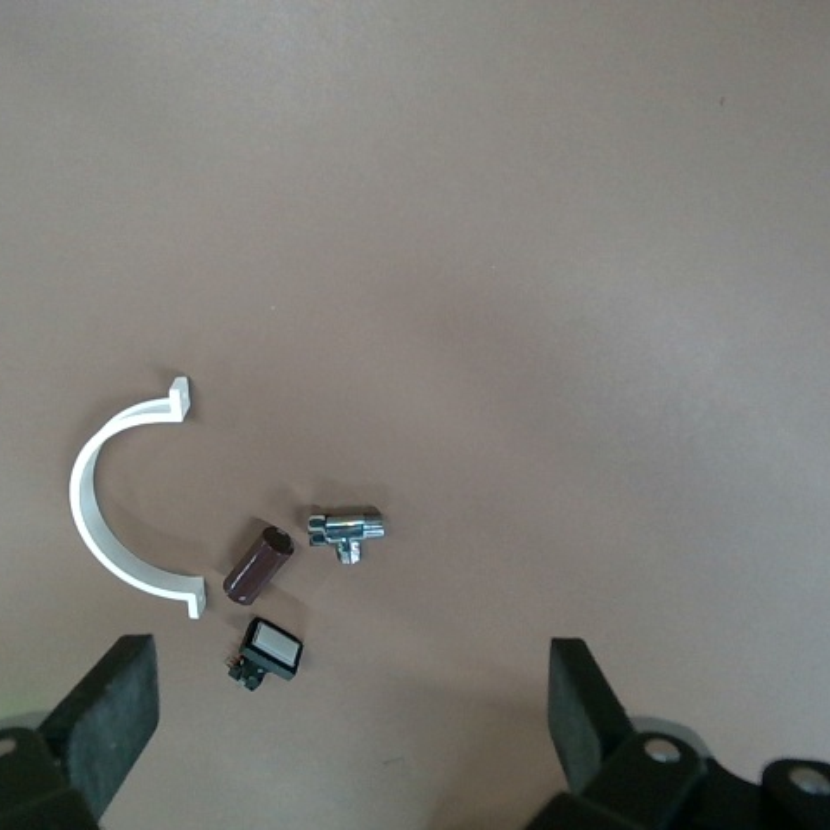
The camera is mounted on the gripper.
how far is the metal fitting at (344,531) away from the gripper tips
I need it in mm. 353
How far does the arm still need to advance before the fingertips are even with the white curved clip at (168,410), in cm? 31.9
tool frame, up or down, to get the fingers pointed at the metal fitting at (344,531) down
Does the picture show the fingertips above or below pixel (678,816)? above
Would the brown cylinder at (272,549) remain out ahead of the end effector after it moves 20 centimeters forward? yep
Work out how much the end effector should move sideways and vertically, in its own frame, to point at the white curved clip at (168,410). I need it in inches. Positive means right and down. [-6.0, -1.7]
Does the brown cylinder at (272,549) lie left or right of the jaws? left
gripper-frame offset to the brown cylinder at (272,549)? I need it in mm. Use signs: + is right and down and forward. [-84, 65, 345]
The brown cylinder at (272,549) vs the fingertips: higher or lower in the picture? higher
